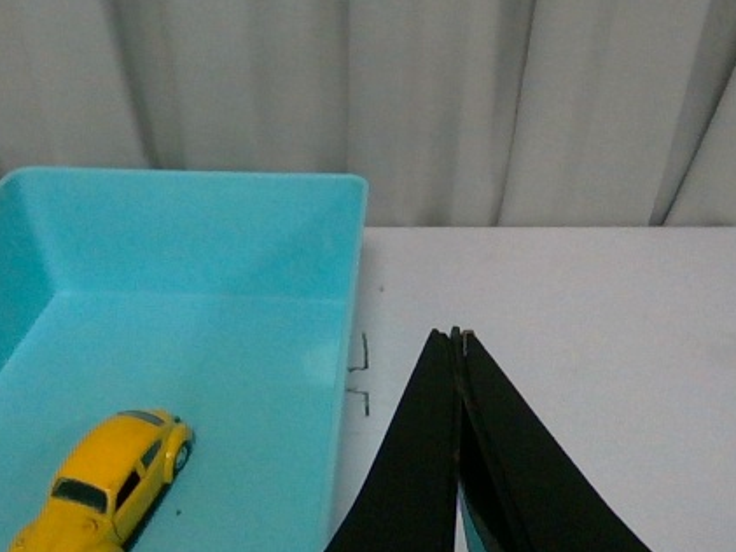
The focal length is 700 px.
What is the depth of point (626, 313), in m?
0.508
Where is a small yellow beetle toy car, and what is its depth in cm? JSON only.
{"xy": [109, 483], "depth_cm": 32.5}
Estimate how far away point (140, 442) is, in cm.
34.8
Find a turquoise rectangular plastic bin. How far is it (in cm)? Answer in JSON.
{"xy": [93, 292], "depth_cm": 51.2}
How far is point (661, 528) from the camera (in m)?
0.368
